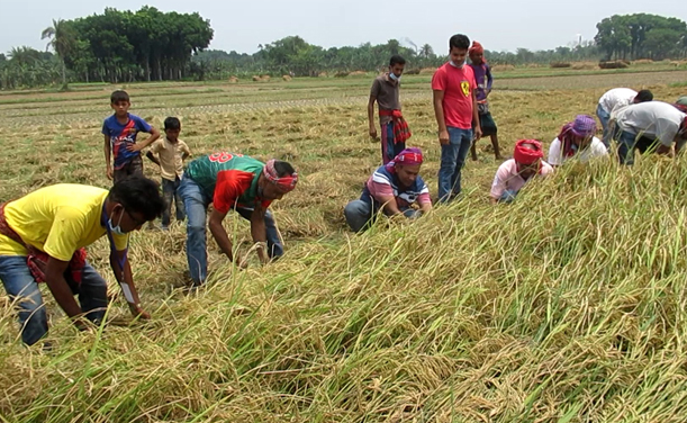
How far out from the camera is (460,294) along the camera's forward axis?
2710 millimetres

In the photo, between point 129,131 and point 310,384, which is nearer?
point 310,384

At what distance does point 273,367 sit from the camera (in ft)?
7.48

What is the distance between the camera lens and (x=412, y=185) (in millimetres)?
4336

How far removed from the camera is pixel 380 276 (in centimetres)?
285

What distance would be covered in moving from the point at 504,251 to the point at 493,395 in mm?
1068

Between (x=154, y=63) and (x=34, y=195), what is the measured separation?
178 feet

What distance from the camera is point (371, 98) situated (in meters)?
5.95

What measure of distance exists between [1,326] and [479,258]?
2.24 meters

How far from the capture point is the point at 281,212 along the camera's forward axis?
5337 millimetres

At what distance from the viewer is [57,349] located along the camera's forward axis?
231cm

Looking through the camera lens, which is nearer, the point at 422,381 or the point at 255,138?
the point at 422,381

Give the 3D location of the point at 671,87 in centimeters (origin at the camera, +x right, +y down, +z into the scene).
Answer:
(1106, -418, 1824)

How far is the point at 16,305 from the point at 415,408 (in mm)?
1869

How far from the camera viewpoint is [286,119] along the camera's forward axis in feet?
40.9

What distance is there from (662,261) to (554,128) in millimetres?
7908

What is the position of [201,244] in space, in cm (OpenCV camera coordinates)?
(-93, 22, 364)

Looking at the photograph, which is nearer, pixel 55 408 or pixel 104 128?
pixel 55 408

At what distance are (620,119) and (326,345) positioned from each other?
3.94 meters

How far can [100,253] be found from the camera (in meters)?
4.44

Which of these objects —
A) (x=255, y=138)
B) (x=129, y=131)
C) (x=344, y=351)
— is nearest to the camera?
(x=344, y=351)

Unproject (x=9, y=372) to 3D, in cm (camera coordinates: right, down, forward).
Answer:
(-121, 59, 201)

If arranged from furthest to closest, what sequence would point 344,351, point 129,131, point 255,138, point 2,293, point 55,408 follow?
point 255,138, point 129,131, point 2,293, point 344,351, point 55,408
